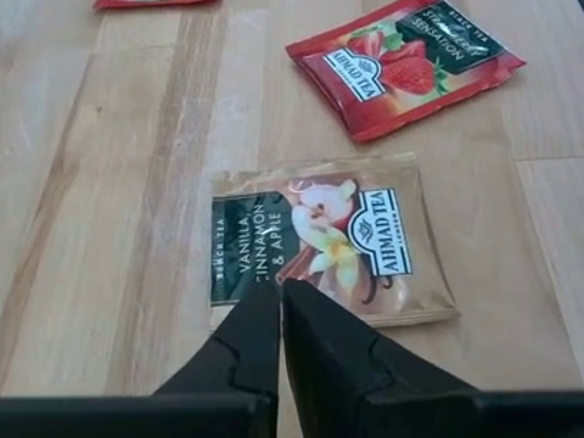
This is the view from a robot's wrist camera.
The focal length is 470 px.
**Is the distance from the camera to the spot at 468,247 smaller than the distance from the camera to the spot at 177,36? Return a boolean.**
true

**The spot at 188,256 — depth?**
approximately 16.2 cm

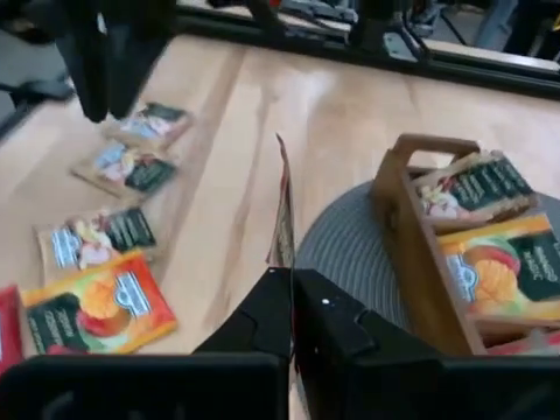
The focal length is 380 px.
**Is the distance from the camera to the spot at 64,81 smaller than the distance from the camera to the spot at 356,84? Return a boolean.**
true

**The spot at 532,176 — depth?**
approximately 42.8 cm

